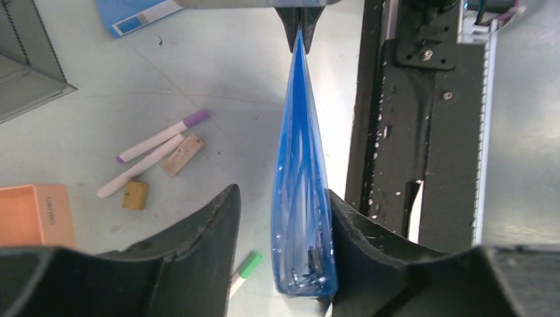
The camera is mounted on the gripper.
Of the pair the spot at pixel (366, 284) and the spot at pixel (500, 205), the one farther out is the spot at pixel (500, 205).
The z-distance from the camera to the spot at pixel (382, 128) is 33.6 centimetres.
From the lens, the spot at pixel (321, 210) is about 10.9 centimetres away.
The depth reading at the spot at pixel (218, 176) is 34.0 centimetres.
